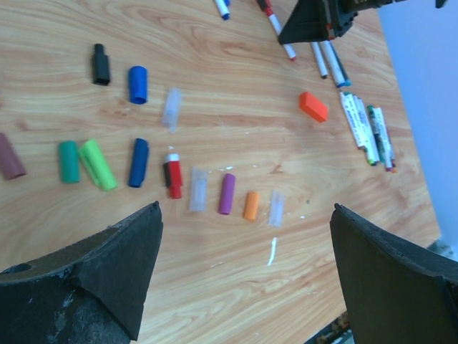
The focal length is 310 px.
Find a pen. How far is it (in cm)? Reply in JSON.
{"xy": [276, 28], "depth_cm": 45.1}
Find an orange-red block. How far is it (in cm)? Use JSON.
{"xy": [312, 107], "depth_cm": 45.0}
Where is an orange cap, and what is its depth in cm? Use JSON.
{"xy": [253, 197], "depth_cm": 34.0}
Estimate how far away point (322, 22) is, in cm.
38.5
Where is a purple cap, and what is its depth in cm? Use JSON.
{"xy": [225, 201], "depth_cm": 31.3}
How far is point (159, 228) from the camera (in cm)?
14.5
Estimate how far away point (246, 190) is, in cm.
34.7
